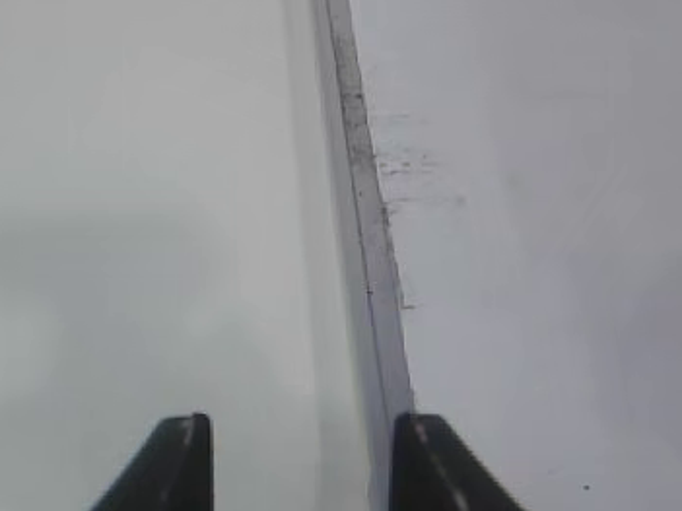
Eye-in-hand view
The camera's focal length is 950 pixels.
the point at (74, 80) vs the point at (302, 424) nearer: point at (302, 424)
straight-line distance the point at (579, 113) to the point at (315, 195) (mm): 124
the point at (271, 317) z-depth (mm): 368
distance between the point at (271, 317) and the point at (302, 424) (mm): 47
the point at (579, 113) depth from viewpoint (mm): 429
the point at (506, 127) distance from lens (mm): 424
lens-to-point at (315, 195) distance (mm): 406
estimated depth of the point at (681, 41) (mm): 457
